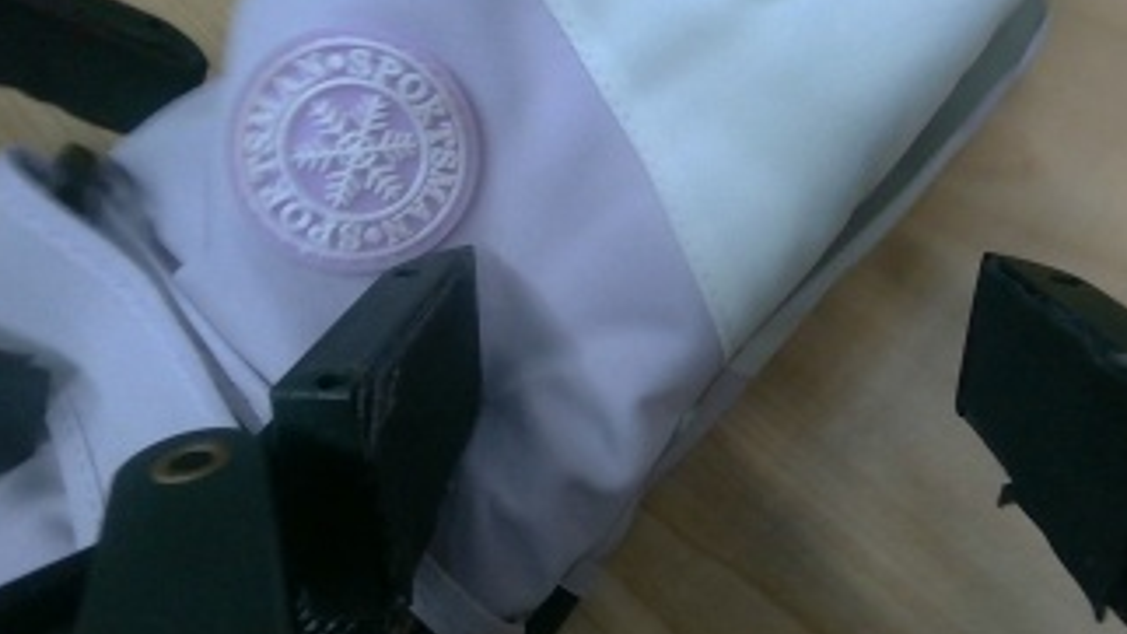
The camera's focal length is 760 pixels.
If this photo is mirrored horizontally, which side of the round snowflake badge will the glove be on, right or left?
Left.
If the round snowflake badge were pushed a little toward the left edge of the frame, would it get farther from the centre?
Yes.
